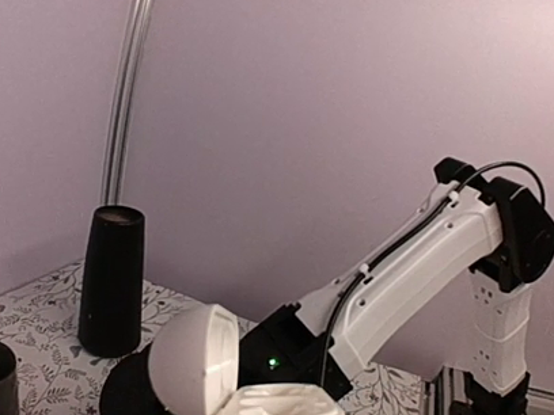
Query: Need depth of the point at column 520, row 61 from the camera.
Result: around 0.655 m
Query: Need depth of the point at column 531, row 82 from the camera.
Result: around 0.655 m
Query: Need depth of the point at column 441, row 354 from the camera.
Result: around 0.791 m
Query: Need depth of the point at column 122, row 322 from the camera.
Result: around 0.619 m
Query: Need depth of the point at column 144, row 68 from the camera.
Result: around 0.871 m
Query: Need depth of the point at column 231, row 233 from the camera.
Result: around 0.875 m
